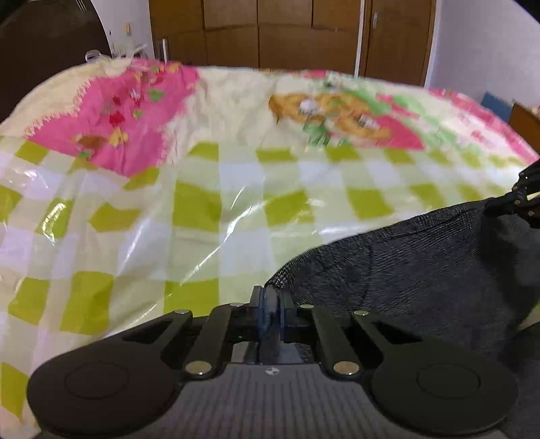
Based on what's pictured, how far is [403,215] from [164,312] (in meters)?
0.30

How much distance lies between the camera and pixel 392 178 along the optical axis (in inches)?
13.91

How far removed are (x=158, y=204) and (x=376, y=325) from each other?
0.24m

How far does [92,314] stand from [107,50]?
3.993 feet

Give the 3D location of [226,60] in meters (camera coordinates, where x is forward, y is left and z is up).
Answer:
(1.664, 0.364, 1.380)

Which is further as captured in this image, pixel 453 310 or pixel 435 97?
pixel 435 97

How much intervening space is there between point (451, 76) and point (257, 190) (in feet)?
9.91

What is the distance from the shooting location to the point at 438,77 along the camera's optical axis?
2040mm

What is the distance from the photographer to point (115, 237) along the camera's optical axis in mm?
215

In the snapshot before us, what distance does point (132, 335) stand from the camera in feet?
0.24

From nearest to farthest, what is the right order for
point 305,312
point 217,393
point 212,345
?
point 217,393 → point 212,345 → point 305,312

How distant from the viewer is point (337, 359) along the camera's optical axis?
0.06m

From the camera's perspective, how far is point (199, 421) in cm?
4.0

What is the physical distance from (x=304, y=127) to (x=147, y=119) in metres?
0.34

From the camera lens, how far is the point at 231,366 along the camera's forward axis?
0.06 metres

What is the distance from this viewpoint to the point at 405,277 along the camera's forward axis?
20.8cm

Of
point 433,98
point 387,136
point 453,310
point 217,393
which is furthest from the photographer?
point 433,98

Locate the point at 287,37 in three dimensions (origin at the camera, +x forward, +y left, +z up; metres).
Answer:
(1.553, -0.123, 1.545)

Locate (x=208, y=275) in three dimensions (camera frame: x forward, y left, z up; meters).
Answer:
(0.241, 0.062, -0.042)

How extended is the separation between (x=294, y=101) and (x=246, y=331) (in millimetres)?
613

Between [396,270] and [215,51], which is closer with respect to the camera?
[396,270]

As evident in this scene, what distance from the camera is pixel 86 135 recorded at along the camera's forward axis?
0.37m

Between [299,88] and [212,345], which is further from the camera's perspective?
[299,88]
